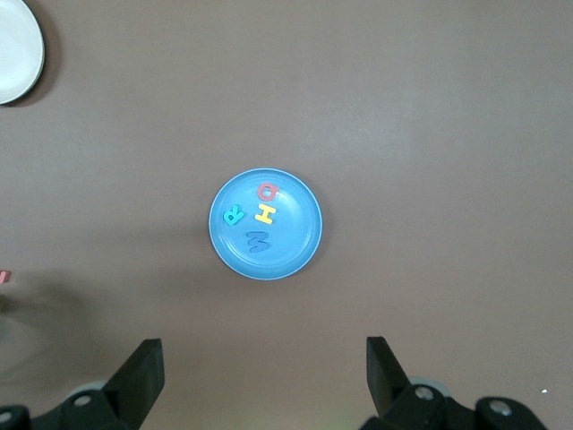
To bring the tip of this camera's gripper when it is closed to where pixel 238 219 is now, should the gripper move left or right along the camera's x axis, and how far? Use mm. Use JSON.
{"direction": "left", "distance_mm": 78}

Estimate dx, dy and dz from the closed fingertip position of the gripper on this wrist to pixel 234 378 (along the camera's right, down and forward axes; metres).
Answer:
(-0.095, 0.255, 0.505)

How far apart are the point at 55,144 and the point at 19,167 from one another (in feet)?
0.27

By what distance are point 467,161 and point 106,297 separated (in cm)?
70.9

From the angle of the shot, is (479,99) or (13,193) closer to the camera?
(479,99)

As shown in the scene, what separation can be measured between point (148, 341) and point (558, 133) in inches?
27.85

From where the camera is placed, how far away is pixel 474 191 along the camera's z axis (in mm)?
604

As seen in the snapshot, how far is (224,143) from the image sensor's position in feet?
2.01

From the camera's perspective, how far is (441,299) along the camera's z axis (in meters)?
0.63

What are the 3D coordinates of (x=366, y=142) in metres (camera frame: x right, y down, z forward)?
(0.135, -0.128, 0.601)

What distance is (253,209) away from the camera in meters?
0.62

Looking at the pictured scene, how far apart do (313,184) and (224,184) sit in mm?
160

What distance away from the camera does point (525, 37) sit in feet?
1.86

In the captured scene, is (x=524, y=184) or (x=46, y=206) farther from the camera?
(x=46, y=206)

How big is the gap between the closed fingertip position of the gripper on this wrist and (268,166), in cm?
47.4

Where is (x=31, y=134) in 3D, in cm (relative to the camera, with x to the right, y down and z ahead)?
(-46.6, -14.8, 62.3)

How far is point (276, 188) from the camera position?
24.03 inches

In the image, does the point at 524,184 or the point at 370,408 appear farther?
the point at 370,408

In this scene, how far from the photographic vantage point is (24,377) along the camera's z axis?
0.69m

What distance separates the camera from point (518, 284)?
622 millimetres

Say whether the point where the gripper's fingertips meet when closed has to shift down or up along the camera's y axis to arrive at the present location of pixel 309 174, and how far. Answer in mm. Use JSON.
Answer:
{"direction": "up", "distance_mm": 134}

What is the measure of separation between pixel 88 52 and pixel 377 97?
0.51 m

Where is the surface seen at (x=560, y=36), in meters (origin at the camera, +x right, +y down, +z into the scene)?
(0.445, -0.296, 0.565)

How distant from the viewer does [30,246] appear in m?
0.65

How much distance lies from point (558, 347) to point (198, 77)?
814 mm
